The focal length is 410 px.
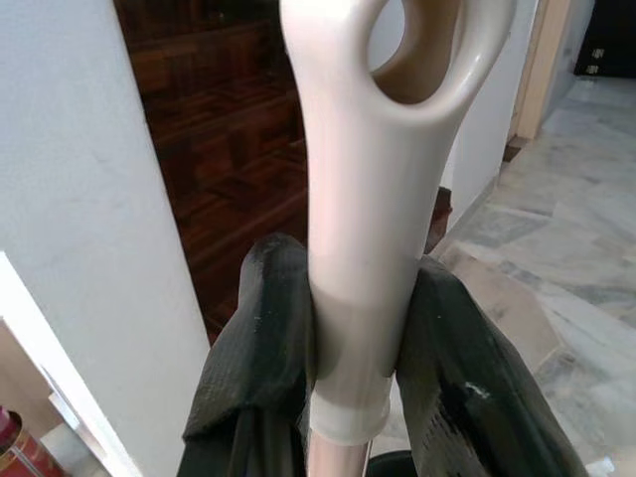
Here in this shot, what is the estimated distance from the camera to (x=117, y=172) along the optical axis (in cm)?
38.1

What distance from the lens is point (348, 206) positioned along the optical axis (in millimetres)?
65

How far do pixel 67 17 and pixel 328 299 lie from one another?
1.188 ft

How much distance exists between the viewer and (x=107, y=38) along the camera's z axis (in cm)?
34.0

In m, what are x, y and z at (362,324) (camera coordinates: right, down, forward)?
(0.008, 0.016, 0.074)

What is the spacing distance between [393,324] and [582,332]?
4.001 feet

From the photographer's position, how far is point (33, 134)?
31.8 centimetres

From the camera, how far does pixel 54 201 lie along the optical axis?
345 mm

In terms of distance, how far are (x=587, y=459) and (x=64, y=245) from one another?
3.262 feet

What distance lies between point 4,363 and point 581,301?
55.57 inches

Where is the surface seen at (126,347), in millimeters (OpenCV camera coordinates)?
(-216, 121, 447)

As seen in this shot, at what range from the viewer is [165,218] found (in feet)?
1.43

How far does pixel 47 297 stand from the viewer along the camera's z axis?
36.5cm

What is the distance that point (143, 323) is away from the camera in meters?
0.46

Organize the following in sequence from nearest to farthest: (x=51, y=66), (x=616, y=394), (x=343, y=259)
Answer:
(x=343, y=259)
(x=51, y=66)
(x=616, y=394)

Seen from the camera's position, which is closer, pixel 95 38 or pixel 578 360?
pixel 95 38

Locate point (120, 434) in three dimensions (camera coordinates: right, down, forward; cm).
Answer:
(-24.1, 23.6, 48.2)

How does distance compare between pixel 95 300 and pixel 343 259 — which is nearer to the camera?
pixel 343 259

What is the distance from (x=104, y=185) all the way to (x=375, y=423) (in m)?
0.36

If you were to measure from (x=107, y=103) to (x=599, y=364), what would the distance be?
3.795ft

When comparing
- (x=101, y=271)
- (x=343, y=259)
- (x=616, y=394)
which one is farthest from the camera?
(x=616, y=394)

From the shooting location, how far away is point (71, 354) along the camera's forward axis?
400mm

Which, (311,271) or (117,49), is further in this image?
(117,49)
